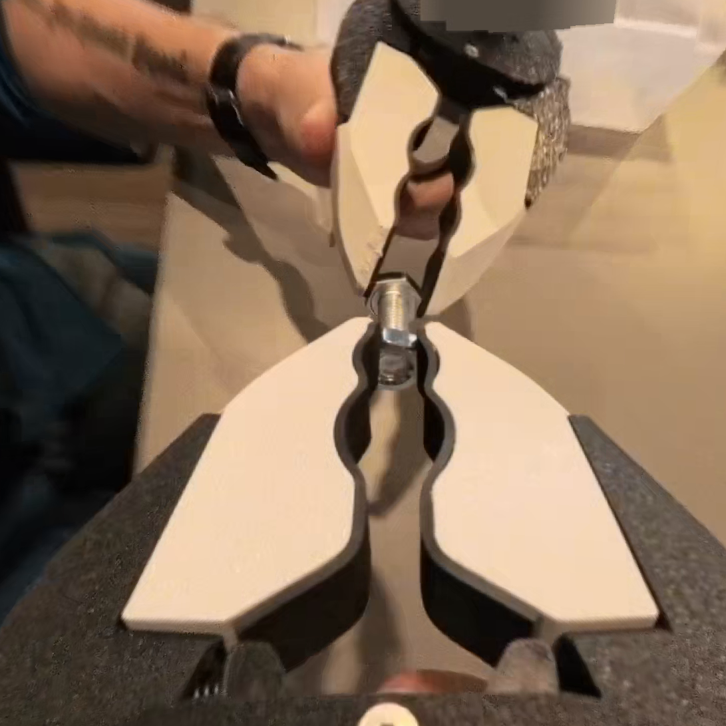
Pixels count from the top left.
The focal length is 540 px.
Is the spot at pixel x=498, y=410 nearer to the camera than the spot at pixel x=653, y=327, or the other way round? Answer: the spot at pixel x=498, y=410
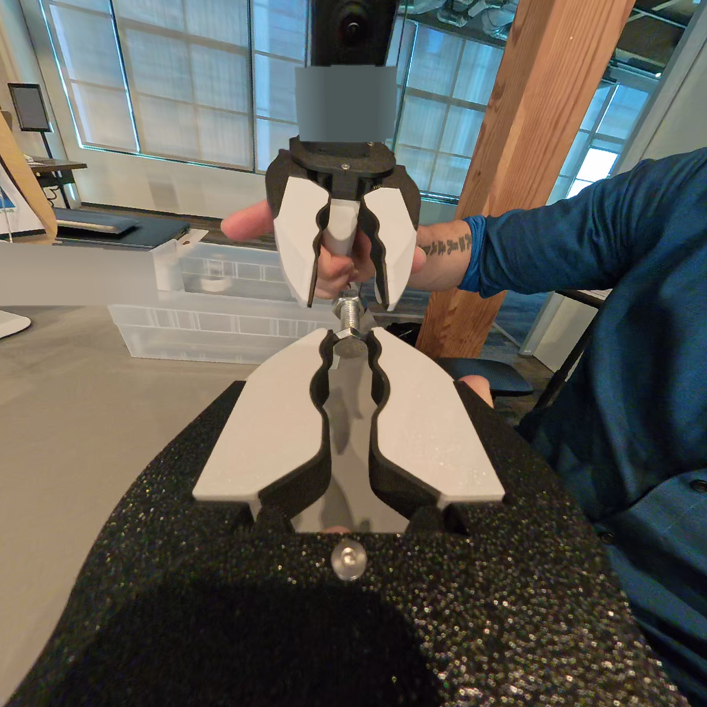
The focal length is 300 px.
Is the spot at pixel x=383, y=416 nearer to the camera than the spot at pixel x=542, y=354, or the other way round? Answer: the spot at pixel x=383, y=416
